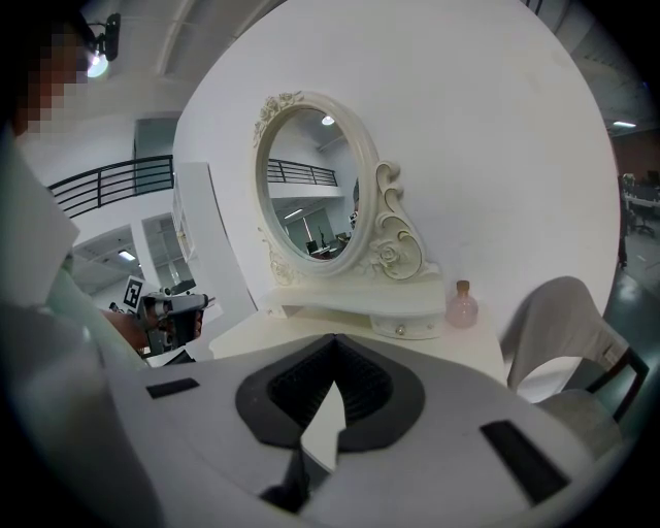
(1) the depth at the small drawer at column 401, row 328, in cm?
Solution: 32.2cm.
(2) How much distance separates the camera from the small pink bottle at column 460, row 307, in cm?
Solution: 29.8cm.
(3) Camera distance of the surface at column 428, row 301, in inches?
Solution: 12.1in.
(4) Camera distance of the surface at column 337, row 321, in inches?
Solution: 20.1in.
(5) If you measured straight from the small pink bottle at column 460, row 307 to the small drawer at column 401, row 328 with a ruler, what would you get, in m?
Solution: 0.151m.
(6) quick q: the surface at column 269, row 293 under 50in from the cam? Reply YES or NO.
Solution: YES.
